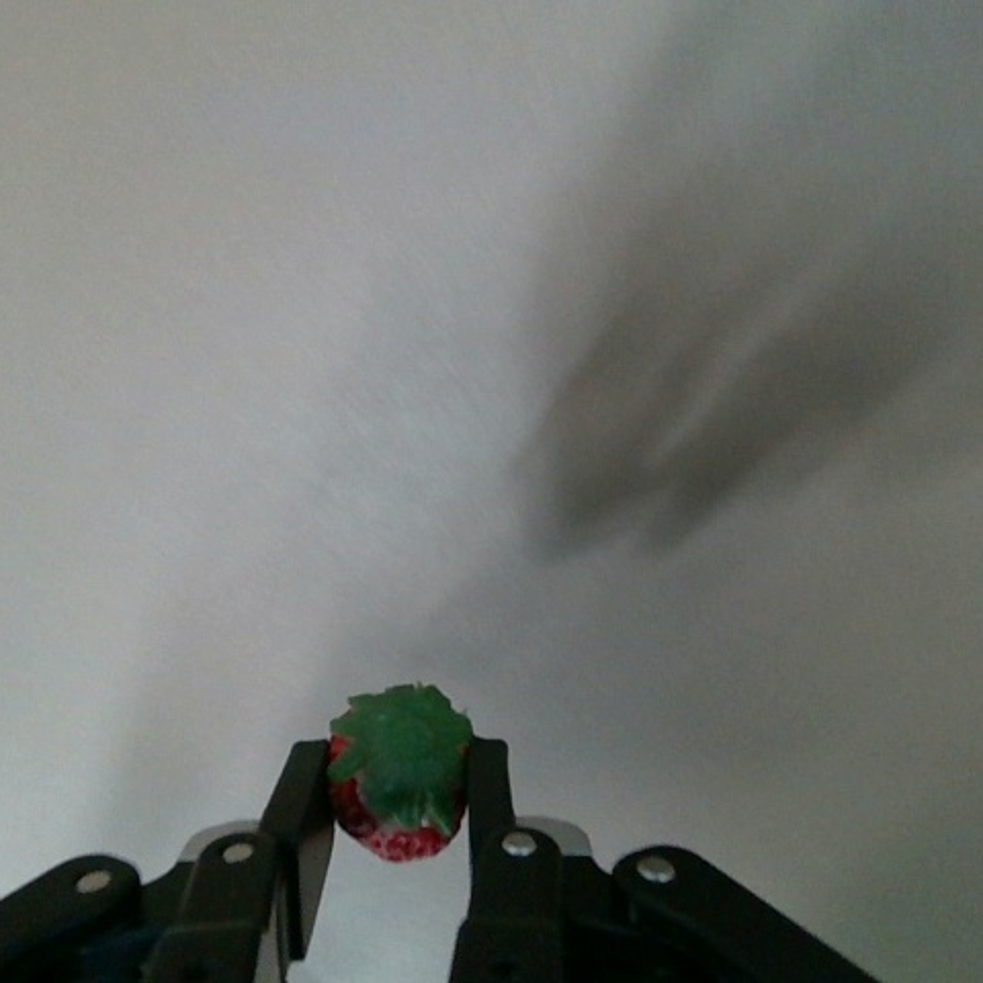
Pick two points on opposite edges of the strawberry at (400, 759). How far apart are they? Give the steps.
Actual size ≈ 3.3 cm
Edge pixels: (400, 687), (400, 861)
Size in the image = 861 - 687 = 174 px
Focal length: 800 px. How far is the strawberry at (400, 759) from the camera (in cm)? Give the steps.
Depth = focal length * actual size / size in the image = 800 * 3.3 / 174 = 15.2 cm
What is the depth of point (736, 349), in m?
0.172
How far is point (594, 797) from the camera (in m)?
0.245
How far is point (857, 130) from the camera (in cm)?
14.7
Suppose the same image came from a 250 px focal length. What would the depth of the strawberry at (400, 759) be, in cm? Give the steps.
Depth = focal length * actual size / size in the image = 250 * 3.3 / 174 = 4.7 cm
